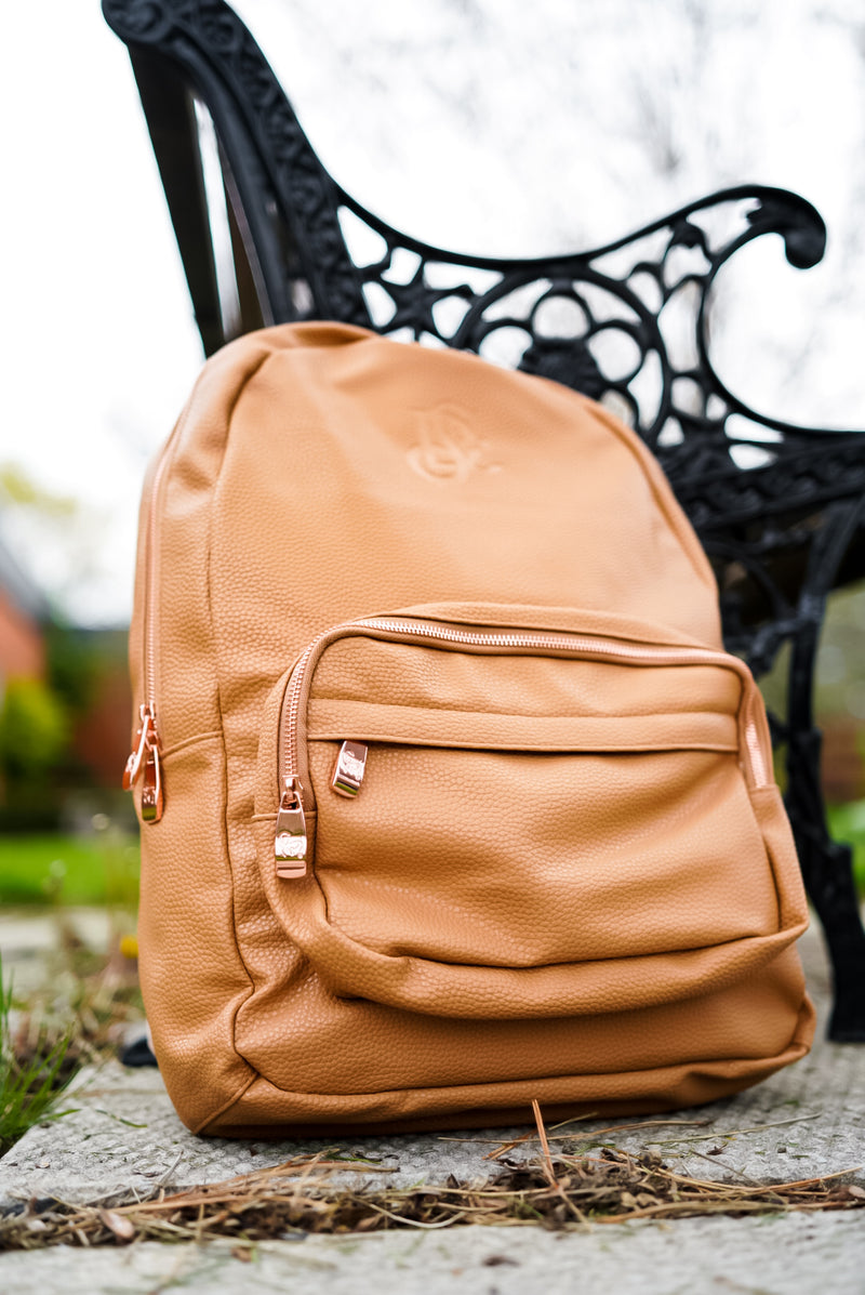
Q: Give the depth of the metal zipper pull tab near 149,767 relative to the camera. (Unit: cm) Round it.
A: 51 cm
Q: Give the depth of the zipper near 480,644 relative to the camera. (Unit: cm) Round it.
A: 51 cm
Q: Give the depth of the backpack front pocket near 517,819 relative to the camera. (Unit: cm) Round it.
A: 48 cm
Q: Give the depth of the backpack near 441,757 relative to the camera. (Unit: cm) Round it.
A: 48 cm
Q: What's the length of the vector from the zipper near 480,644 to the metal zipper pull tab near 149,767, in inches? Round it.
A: 7 in
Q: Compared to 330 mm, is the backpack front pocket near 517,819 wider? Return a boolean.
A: False
